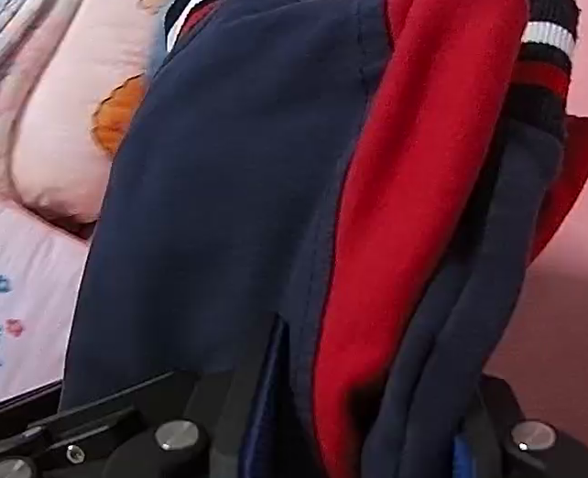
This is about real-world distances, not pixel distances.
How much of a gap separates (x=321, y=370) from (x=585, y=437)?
0.521 ft

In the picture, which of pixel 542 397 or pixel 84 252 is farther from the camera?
pixel 84 252

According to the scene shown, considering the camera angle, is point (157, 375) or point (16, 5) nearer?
point (157, 375)

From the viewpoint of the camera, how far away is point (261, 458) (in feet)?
0.280

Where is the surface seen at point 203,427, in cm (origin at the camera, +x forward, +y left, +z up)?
(8.6, 1.5, -3.0)

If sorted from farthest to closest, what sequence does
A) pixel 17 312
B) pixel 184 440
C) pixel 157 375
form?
pixel 17 312, pixel 157 375, pixel 184 440

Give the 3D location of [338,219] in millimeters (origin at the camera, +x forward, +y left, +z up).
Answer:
(102, -8, 4)

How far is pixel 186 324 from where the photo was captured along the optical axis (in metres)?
0.139

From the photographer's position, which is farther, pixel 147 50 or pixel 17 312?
pixel 147 50

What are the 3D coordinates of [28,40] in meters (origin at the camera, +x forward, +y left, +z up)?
(0.885, 0.488, 0.342)

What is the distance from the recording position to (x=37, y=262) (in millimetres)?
776

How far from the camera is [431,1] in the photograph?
94mm

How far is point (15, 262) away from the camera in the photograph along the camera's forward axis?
765mm

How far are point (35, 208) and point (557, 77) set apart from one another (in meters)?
0.936

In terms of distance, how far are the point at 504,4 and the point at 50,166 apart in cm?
90.6

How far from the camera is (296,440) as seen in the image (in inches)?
4.17

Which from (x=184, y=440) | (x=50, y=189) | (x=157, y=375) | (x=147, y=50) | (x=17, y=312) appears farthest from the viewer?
(x=147, y=50)

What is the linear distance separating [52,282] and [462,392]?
795 millimetres

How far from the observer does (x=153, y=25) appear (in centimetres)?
100.1

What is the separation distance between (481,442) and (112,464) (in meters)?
0.056

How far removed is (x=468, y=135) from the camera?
0.090m

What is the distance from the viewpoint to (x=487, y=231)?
0.298 feet

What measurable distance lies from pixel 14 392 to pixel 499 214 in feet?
2.843
